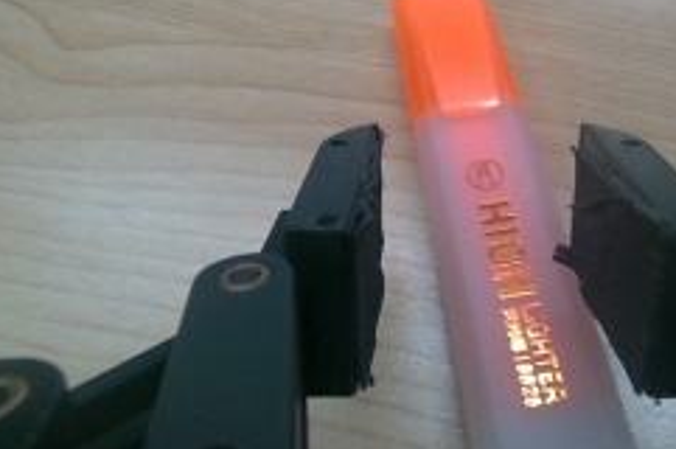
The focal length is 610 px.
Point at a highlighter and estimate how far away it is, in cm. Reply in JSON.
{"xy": [495, 253], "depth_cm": 9.0}
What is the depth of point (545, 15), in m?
0.162
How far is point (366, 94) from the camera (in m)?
0.149
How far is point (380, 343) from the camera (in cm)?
11.5
